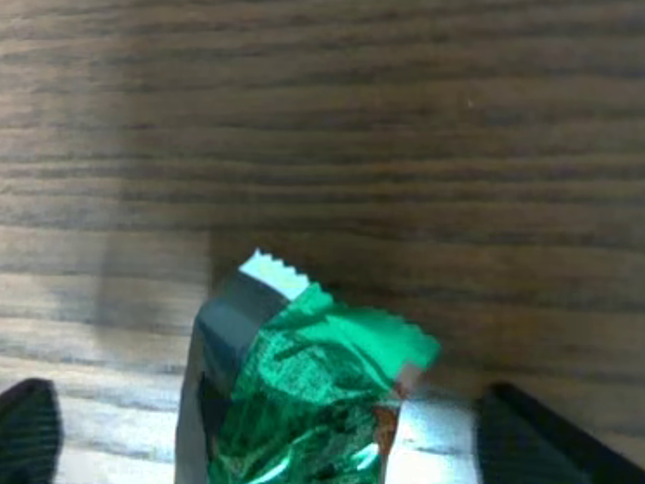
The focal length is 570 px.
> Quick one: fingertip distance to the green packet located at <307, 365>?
0.021 m
